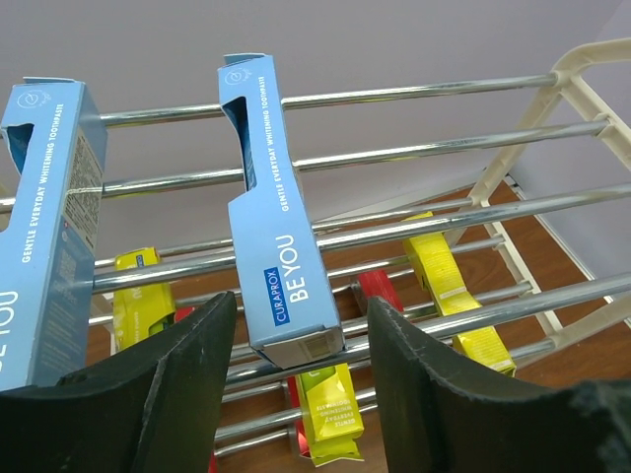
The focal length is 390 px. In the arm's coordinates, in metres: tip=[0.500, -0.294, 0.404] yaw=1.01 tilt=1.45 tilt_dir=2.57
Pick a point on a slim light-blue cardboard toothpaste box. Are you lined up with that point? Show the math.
Slim light-blue cardboard toothpaste box: pixel (294, 327)
Going straight down, the gripper lands at: (300, 303)
Error right in the image ≈ -0.002 m
Error up in the image ≈ -0.014 m
Image right, in the arm's axes = (cos(yaw), sin(yaw)) = (cos(1.01), sin(1.01)) = (0.532, 0.847)
Image up, in the arm's axes = (-sin(yaw), cos(yaw)) = (-0.847, 0.532)
Move = error right × image right + error up × image up = -0.002 × (0.532, 0.847) + (-0.014) × (-0.847, 0.532) = (0.011, -0.009) m
Target = tip + move = (0.500, -0.294) + (0.011, -0.009) = (0.511, -0.303) m
Distance to move = √(0.011² + (-0.009)²) = 0.014 m
Lined up (within 0.02 m)? 0.014 < 0.02, so yes
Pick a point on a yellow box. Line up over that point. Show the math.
Yellow box: pixel (437, 271)
Going straight down, the gripper lands at: (300, 303)
Error right in the image ≈ 0.126 m
Error up in the image ≈ 0.106 m
Image right, in the arm's axes = (cos(yaw), sin(yaw)) = (cos(1.01), sin(1.01)) = (0.532, 0.847)
Image up, in the arm's axes = (-sin(yaw), cos(yaw)) = (-0.847, 0.532)
Move = error right × image right + error up × image up = 0.126 × (0.532, 0.847) + 0.106 × (-0.847, 0.532) = (-0.023, 0.163) m
Target = tip + move = (0.500, -0.294) + (-0.023, 0.163) = (0.477, -0.131) m
Distance to move = √((-0.023)² + 0.163²) = 0.165 m
Lined up before the move (within 0.02 m)? 0.165 ≥ 0.02, so no
